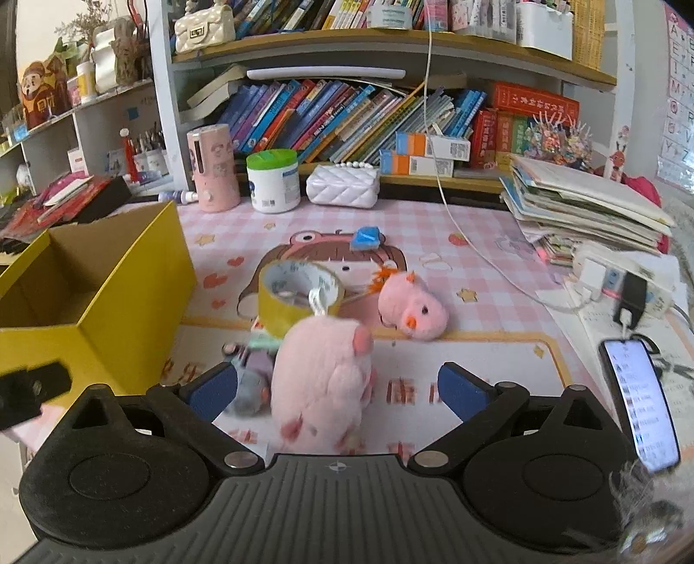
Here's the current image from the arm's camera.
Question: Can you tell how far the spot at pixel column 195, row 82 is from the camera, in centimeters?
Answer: Looks like 59.5 centimeters.

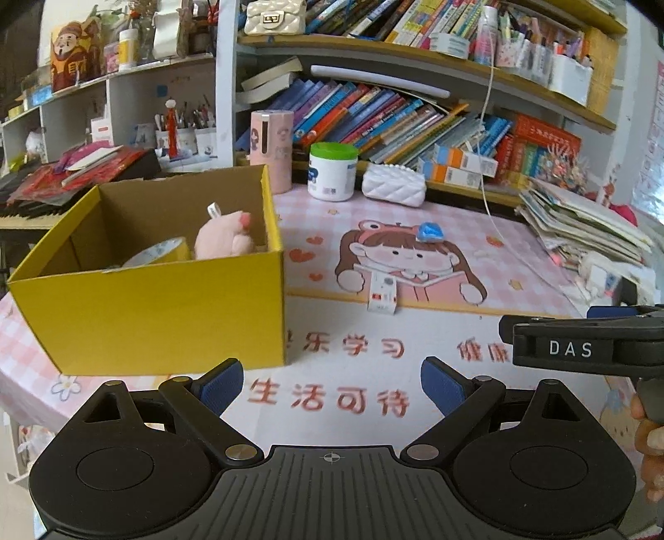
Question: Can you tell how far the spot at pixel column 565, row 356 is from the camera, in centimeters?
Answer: Looks like 10.0 centimeters.

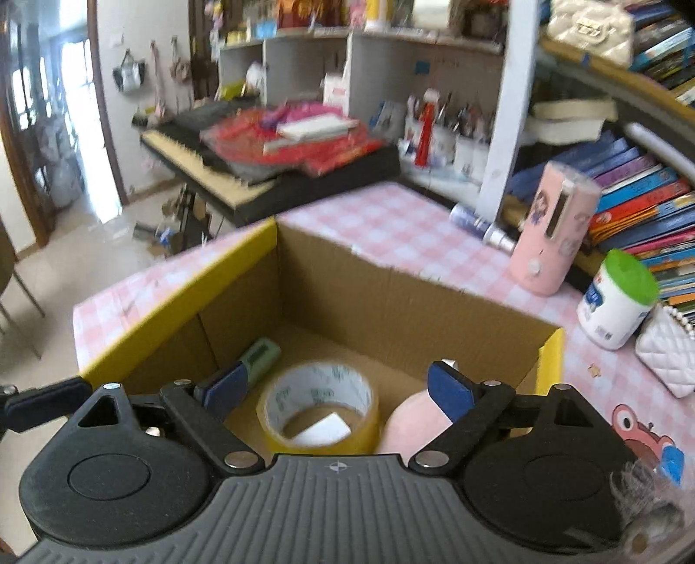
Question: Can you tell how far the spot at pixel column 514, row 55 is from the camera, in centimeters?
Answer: Looks like 30.8 centimeters.

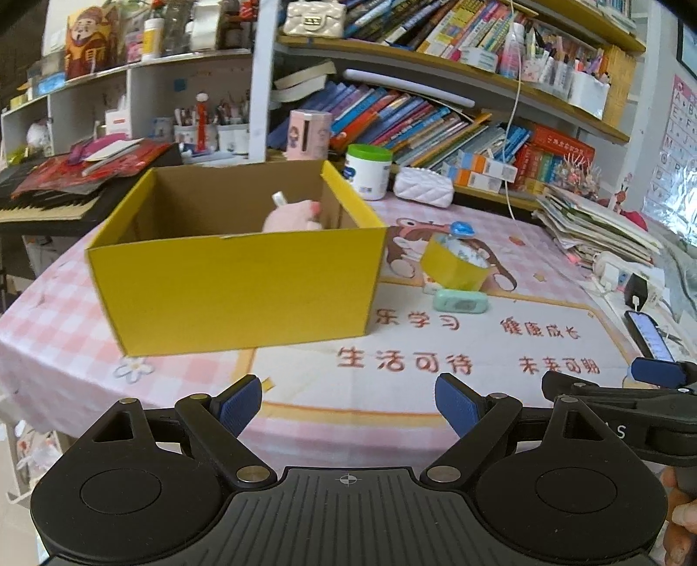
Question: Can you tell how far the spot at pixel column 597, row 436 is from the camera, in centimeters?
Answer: Looks like 6.5 centimeters.

